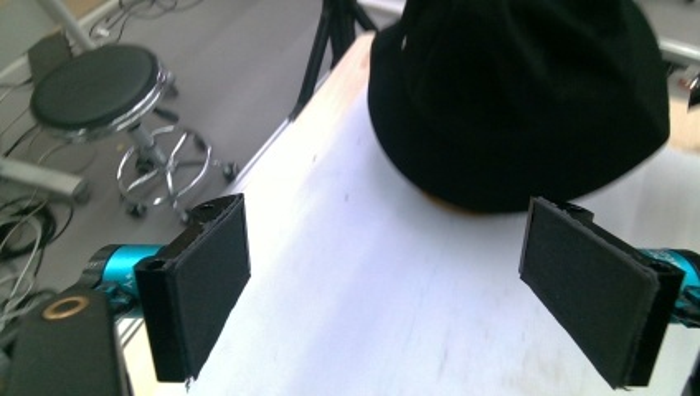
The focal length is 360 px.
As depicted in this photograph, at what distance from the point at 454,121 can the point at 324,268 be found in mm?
211

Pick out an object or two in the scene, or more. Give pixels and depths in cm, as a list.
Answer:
- hat [520, 99]: 26.3 cm

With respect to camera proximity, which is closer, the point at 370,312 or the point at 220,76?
the point at 370,312

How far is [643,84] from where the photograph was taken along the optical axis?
0.28 meters

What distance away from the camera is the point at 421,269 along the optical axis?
39.1 cm

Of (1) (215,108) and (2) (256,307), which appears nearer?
(2) (256,307)

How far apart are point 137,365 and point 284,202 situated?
0.23 m

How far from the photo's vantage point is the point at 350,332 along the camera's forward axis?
0.36 m

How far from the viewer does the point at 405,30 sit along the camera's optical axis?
0.35 m

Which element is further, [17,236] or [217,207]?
[17,236]

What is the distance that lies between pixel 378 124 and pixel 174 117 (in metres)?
0.77

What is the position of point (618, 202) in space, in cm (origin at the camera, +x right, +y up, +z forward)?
(31.5, -0.7, 41.3)

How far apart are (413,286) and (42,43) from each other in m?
2.16

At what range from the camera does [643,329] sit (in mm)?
63

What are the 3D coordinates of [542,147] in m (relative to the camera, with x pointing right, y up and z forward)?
(0.161, 0.040, 0.295)

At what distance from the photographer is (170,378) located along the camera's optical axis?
70 mm

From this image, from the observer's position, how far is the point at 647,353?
6.5 cm

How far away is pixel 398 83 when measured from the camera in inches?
14.10
